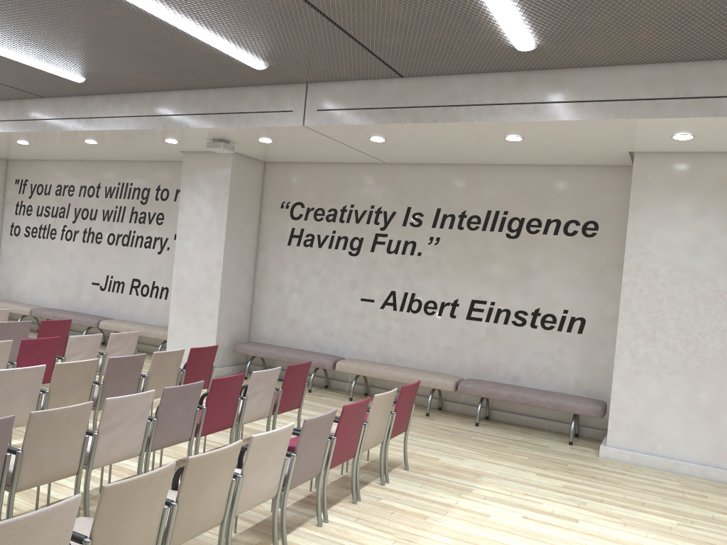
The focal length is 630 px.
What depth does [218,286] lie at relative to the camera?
978 cm

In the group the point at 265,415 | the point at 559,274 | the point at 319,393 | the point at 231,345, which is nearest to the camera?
the point at 265,415

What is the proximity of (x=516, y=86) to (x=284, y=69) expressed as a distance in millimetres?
2497

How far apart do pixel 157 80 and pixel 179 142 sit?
4.97ft

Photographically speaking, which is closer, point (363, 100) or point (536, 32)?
point (536, 32)

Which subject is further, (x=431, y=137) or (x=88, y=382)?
(x=431, y=137)

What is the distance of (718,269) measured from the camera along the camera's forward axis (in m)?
6.76

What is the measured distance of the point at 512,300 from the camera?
8.58 m

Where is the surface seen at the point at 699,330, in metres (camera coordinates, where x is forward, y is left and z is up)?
(6.83, -3.64, -0.62)

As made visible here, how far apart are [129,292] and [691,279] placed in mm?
9355

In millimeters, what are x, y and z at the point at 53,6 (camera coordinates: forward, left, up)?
(5630, 2771, 2389)

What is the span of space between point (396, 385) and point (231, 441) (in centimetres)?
401

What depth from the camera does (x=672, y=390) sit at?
22.7 feet

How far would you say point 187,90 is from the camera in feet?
26.8

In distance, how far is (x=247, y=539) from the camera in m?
4.31

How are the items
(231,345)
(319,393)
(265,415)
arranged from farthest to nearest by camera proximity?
(231,345)
(319,393)
(265,415)

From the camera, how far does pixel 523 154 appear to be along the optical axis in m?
7.84

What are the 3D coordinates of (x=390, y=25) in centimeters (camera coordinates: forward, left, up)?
(538, -23, 211)

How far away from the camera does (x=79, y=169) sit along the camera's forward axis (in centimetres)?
1250

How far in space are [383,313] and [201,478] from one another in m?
6.25

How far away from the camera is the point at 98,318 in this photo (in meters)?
11.5

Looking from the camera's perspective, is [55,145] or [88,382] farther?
[55,145]

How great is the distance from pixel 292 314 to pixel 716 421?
6064mm
